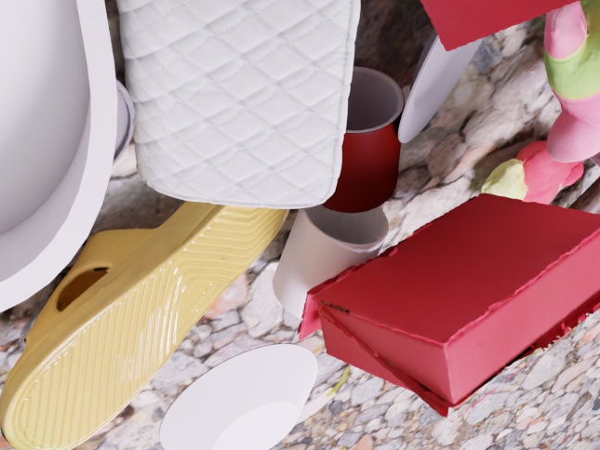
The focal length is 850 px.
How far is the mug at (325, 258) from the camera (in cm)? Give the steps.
Edge pixels: (276, 297), (382, 207)
Physical size ≈ 11.8 cm
Apparent size = √((382 − 276)² + (297 − 207)²) = 139 px
Depth = focal length × physical size / apparent size = 850 × 11.8 / 139 = 72.2 cm
